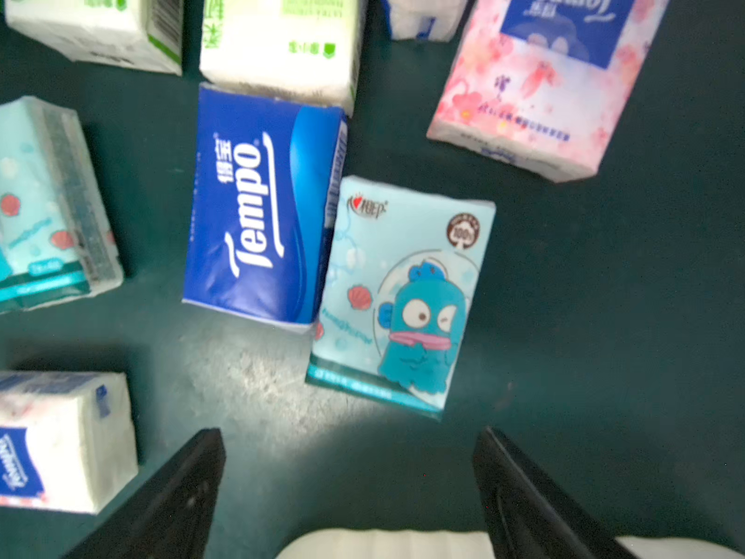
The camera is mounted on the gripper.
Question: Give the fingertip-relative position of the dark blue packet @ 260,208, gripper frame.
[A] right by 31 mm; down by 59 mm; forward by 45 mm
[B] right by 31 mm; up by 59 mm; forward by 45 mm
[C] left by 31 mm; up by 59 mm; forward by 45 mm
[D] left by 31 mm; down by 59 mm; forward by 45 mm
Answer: C

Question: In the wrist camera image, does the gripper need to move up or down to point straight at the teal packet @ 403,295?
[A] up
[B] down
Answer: A

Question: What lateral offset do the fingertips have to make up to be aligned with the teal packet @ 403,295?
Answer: Right by 18 mm

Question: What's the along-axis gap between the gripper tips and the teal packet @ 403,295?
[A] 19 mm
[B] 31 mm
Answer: B

